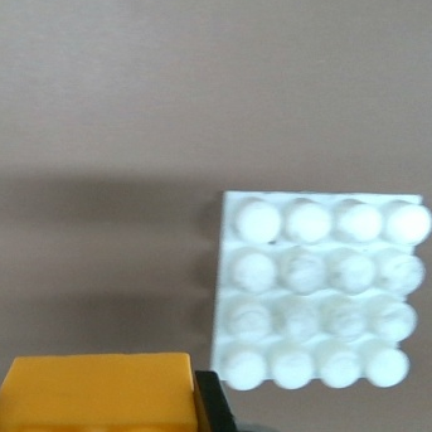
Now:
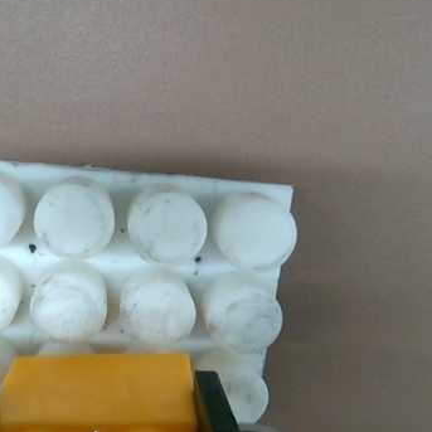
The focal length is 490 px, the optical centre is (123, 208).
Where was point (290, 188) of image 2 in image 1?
[416, 196]
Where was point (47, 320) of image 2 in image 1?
[292, 282]
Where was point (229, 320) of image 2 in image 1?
[392, 276]
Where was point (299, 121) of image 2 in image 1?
[420, 156]
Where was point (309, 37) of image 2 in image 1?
[426, 108]
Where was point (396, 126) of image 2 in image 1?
out of view
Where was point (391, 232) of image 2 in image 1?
out of view
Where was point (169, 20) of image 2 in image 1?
[348, 104]
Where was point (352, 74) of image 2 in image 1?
out of view
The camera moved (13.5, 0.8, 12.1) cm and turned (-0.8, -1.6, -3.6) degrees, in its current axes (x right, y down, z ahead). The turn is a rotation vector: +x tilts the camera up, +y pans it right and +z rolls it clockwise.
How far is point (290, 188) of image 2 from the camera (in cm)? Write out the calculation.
In image 1: (416, 196)
Lens distortion: small
With the camera's turn undone = (416, 196) rotated by (0.8, 1.6, 3.6) degrees = (435, 208)
Disparity in x = 435 - 290 = 145 px
Pixels from centre = 435 - 123 = 312 px
Depth = (focal length × move right - pixels from centre × move ahead) / disparity = (490 × 13.5 - 312 × 12.1) / 145 = (6615 - 3775.2) / 145 = 2839.8 / 145 = 19.6 cm
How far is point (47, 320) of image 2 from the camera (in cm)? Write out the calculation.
In image 1: (292, 282)
Lens distortion: small
With the camera's turn undone = (292, 282) rotated by (0.8, 1.6, 3.6) degrees = (302, 287)
Disparity in x = 302 - 47 = 255 px
Pixels from centre = 302 - 123 = 179 px
Depth = (focal length × move right - pixels from centre × move ahead) / disparity = (490 × 13.5 - 179 × 12.1) / 255 = (6615 - 2165.9) / 255 = 4449.1 / 255 = 17.4 cm
